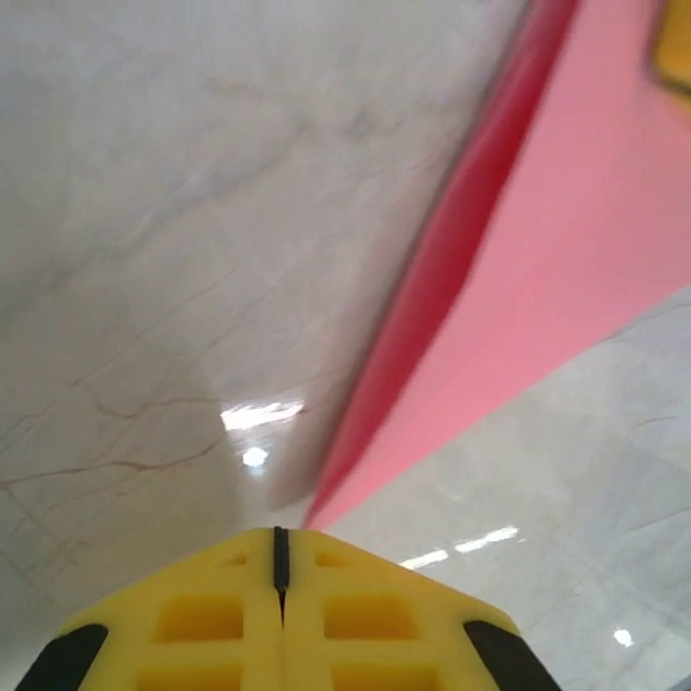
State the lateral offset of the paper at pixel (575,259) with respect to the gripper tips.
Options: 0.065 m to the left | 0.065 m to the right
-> 0.065 m to the right
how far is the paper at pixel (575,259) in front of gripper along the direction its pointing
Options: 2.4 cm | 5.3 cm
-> 5.3 cm
